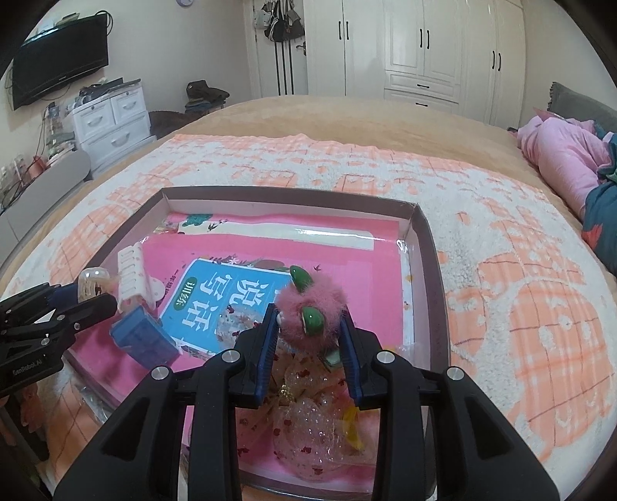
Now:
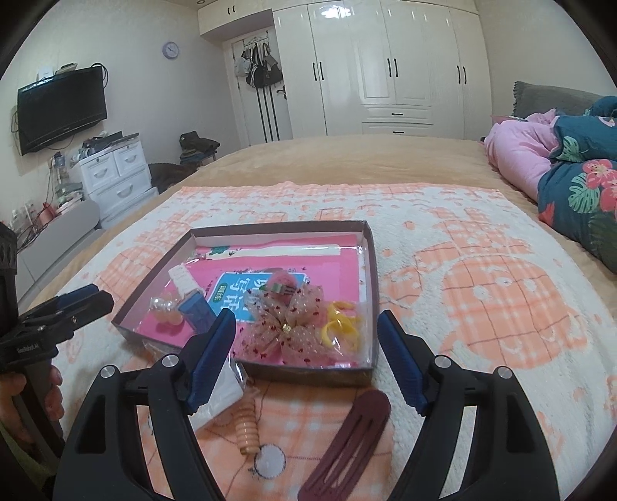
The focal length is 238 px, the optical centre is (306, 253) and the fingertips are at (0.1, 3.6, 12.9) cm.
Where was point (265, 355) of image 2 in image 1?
[245, 451]
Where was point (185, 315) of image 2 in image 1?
[120, 347]
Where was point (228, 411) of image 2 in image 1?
out of view
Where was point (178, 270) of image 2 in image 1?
[128, 254]
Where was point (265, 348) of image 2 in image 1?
[245, 438]
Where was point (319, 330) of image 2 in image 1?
[341, 413]
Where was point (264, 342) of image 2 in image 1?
[245, 427]
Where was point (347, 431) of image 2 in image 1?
out of view
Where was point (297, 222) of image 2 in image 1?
[311, 191]
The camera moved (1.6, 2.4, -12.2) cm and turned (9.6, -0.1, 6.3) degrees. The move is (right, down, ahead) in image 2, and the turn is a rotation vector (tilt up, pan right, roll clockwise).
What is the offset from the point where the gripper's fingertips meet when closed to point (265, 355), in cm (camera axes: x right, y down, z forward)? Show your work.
In image 1: (245, 451)
Lens distortion: too large to triangulate
Depth by eye ≈ 18.8 cm
Right of the camera ≈ -3.5 cm
Down from the camera ≈ 8.8 cm
From the fingertips = (right, down, depth) - fingertips = (-3.5, 8.8, 18.8) - (0.1, 3.6, 12.9) = (-3.6, 5.2, 5.9) cm
Would closing now pinch that exact spot? no
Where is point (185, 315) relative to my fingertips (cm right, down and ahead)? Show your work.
In image 1: (120, 347)
Lens distortion: too large to triangulate
Depth by eye ≈ 21.5 cm
Right of the camera ≈ -12.4 cm
Down from the camera ≈ 6.3 cm
From the fingertips = (right, down, depth) - fingertips = (-12.4, 6.3, 21.5) - (0.1, 3.6, 12.9) = (-12.5, 2.7, 8.6) cm
Would closing now pinch that exact spot? no
